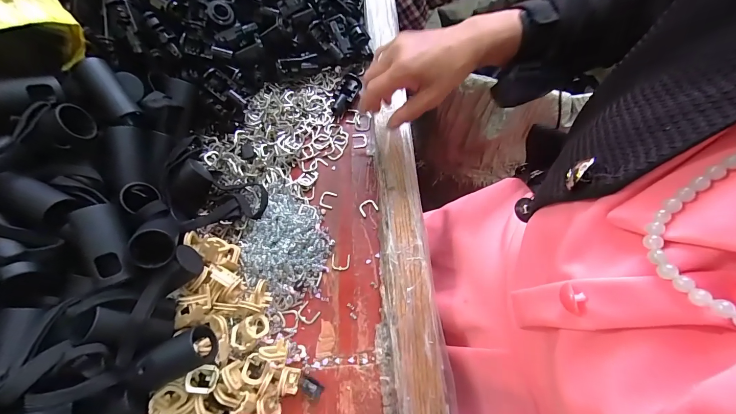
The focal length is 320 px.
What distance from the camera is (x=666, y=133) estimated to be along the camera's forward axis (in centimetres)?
15.7

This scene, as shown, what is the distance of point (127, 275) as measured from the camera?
24.3cm

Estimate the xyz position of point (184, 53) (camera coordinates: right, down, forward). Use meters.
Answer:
(-0.208, -0.174, 0.365)

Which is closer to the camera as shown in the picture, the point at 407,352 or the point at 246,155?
the point at 407,352

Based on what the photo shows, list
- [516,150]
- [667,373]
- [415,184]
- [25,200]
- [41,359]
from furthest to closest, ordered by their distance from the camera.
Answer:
[516,150]
[415,184]
[25,200]
[41,359]
[667,373]

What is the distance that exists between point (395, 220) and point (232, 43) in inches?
11.15

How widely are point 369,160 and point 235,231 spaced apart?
170 mm

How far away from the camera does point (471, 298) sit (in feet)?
1.025

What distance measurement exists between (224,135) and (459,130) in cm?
38.9

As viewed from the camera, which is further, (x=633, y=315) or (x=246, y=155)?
(x=246, y=155)

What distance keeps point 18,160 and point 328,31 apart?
0.335 meters

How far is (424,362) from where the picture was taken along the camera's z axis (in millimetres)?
292

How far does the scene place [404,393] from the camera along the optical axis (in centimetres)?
28.2

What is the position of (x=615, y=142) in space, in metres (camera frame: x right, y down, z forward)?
(0.138, -0.036, 0.180)

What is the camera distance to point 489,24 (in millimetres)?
302

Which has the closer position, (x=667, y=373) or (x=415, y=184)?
(x=667, y=373)

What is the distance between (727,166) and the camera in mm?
140

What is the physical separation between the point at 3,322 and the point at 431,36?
1.311 feet

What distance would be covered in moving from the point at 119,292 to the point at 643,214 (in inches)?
13.43

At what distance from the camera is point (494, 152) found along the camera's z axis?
591 millimetres

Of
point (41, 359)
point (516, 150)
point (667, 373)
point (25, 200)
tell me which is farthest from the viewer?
point (516, 150)

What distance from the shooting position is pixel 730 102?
140mm

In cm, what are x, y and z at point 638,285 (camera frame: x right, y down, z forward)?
(12.4, 3.6, 14.7)
